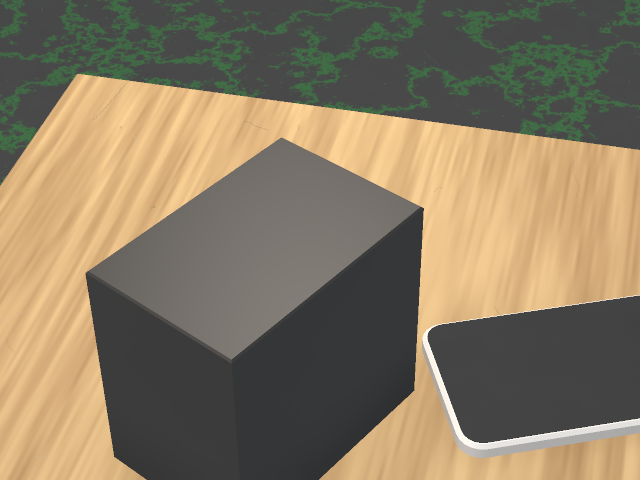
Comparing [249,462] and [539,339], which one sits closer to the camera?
[249,462]

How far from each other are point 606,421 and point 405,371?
82 mm

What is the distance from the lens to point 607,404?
558mm

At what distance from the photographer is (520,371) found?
57.3cm

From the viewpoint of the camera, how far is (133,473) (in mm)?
543

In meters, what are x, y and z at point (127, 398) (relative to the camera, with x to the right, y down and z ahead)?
(-0.072, 0.059, 0.514)

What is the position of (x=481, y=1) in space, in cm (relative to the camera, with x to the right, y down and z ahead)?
(25.4, -37.5, 217.3)

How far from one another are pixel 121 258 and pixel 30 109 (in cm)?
151.7

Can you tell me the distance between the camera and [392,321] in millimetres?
531

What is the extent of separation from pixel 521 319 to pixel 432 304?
1.66 inches

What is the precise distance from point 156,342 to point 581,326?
0.205m

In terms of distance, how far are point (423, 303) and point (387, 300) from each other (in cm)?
9.9

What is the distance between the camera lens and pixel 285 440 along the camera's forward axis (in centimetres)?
50.3

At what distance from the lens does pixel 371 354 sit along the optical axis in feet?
1.735

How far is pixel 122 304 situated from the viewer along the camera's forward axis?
479mm

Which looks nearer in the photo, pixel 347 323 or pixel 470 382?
pixel 347 323

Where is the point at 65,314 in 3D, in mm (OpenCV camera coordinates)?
(-113, 33, 613)

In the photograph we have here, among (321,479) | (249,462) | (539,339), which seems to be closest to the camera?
(249,462)

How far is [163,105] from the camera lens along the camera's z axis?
736 millimetres

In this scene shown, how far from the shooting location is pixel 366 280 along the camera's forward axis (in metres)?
0.500

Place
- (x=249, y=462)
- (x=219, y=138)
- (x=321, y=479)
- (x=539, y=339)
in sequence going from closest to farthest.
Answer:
(x=249, y=462) < (x=321, y=479) < (x=539, y=339) < (x=219, y=138)

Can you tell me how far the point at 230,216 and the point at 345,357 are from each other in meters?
0.068
